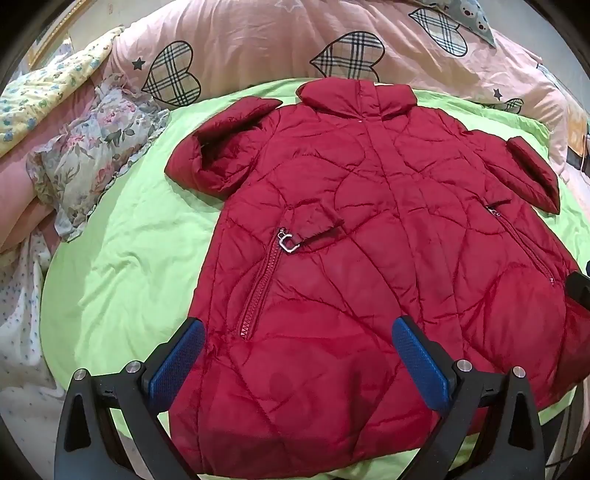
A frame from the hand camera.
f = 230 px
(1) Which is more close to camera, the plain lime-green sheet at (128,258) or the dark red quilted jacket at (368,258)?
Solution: dark red quilted jacket
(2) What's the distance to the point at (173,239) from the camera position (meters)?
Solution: 0.317
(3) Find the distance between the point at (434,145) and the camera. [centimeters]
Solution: 33.3
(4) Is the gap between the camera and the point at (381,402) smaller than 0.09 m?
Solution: no
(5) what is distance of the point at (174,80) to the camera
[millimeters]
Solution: 444
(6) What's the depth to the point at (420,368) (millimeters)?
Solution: 74
